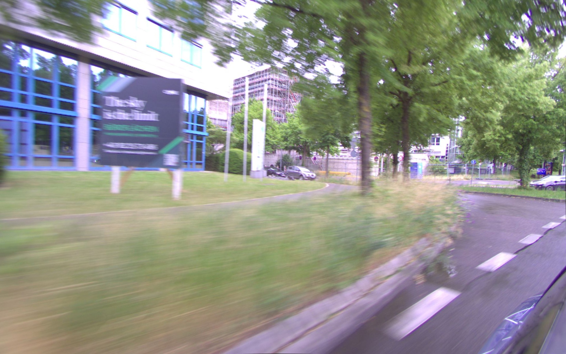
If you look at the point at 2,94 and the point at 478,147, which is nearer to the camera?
the point at 2,94

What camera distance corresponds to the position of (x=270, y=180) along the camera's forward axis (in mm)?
21660

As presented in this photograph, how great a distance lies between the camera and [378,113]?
14354 millimetres

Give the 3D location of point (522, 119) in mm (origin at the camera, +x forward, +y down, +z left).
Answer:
(18752, -3342, -15565)

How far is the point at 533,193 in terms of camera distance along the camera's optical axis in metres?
18.1

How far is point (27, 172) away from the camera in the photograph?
12711 mm

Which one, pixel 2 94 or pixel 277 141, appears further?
pixel 277 141

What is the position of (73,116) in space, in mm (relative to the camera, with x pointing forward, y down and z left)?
(17407, -3293, 12225)

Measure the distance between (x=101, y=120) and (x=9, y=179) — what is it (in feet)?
14.5

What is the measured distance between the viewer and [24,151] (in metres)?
16.0

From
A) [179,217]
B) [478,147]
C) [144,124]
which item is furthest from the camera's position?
[478,147]

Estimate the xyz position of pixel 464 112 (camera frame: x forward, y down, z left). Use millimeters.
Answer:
(14641, -2947, -9270)

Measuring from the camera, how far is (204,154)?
95.6 feet

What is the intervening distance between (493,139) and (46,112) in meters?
27.6

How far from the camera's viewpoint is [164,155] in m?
10.0

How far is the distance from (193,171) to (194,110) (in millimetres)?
5952

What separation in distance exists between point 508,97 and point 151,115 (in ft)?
45.2

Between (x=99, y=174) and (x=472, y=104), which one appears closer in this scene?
(x=472, y=104)

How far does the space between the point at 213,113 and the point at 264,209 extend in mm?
69416

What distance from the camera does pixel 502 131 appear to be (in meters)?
19.5

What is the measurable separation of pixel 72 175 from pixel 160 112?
6.34m

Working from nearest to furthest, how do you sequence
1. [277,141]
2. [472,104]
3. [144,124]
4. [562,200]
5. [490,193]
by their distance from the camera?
[144,124] → [472,104] → [562,200] → [490,193] → [277,141]

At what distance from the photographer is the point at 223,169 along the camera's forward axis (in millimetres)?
26868
